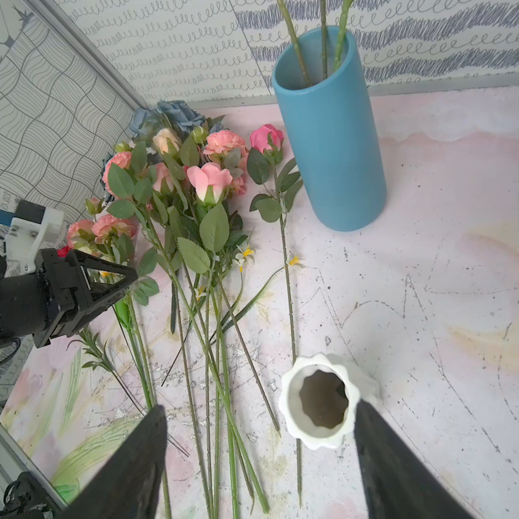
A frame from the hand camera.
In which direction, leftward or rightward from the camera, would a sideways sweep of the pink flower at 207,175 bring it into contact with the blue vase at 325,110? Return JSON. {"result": "rightward"}
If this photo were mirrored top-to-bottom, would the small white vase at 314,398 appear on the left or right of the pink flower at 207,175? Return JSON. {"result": "right"}
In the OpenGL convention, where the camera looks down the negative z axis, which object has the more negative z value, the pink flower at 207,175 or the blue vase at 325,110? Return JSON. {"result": "the pink flower"}
